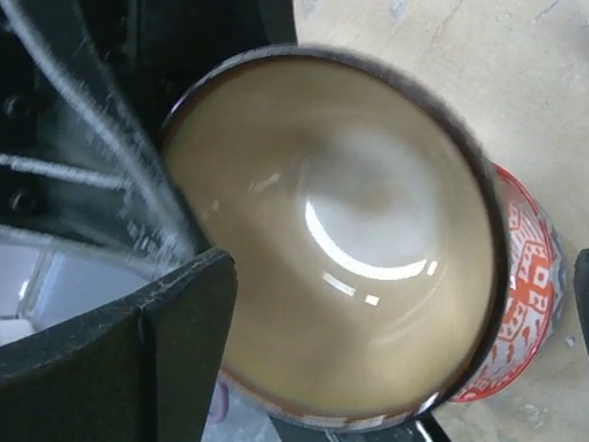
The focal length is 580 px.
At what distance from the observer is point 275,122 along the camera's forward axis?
0.171m

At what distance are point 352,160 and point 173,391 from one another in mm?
84

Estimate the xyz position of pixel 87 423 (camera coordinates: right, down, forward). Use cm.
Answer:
(-2.9, 2.9, 9.0)

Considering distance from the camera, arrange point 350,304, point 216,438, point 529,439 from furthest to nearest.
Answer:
point 216,438
point 529,439
point 350,304

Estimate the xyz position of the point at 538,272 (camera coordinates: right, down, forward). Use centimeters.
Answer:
(10.4, 2.3, 23.6)

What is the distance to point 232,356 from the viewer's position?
0.612 ft

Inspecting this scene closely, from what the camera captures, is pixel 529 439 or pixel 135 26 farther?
pixel 529 439

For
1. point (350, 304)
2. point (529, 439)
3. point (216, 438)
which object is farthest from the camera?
point (216, 438)

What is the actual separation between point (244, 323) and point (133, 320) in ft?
0.290

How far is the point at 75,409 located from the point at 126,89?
0.155m

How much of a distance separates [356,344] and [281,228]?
4.4 centimetres

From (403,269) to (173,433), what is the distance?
3.34 inches

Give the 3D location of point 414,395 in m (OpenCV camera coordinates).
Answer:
(0.033, 0.049, 0.160)

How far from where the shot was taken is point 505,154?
31.5 cm

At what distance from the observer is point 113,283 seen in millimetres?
733

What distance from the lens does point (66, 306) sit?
0.853 metres

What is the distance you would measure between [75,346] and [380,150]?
9.9cm

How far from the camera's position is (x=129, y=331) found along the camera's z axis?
102 millimetres

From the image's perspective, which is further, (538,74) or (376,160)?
(538,74)

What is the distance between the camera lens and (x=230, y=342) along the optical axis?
188mm

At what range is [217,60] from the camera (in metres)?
0.240

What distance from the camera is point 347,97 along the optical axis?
0.154 meters

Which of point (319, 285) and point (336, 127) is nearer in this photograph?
point (336, 127)
